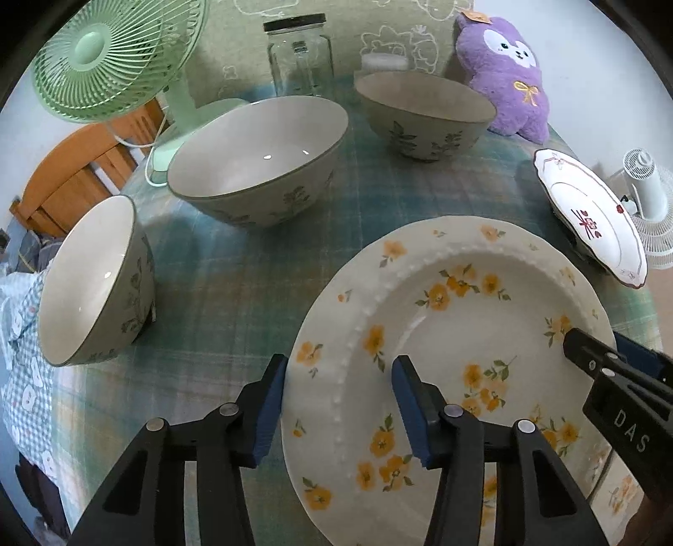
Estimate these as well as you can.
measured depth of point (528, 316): 5.0 inches
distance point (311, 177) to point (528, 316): 5.9 inches
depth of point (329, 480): 3.4 inches
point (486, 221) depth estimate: 5.2 inches
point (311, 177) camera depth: 5.0 inches
